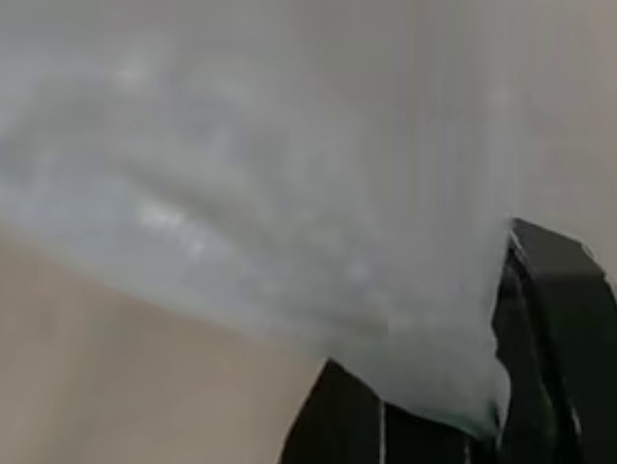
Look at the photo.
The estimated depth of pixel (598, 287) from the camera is 7.0 cm.
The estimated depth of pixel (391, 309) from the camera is 6.9 cm.
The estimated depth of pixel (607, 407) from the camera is 6.1 cm.
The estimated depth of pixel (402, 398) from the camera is 6.4 cm.
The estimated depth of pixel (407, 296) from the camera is 7.0 cm.
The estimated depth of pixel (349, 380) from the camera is 6.6 cm.
